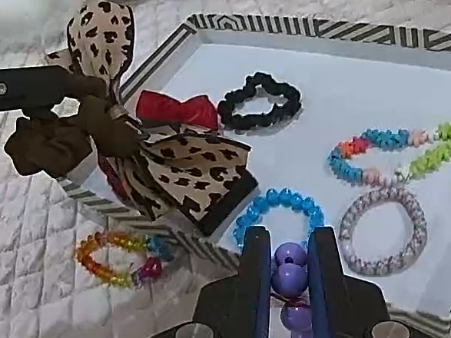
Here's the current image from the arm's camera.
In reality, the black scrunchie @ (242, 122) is 7.1 centimetres wide.
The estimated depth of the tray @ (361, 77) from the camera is 39.5 centimetres.
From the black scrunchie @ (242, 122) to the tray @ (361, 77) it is 10.7 centimetres.
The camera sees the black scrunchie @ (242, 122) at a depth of 38.4 centimetres.
